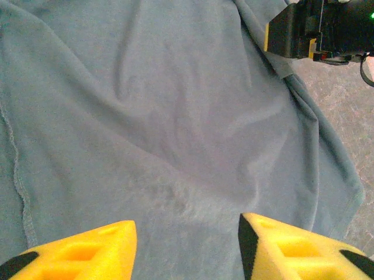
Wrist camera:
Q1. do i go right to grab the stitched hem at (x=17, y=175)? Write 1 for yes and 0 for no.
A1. 0

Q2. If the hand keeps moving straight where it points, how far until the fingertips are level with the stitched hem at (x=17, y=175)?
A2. 7.8 cm or so.

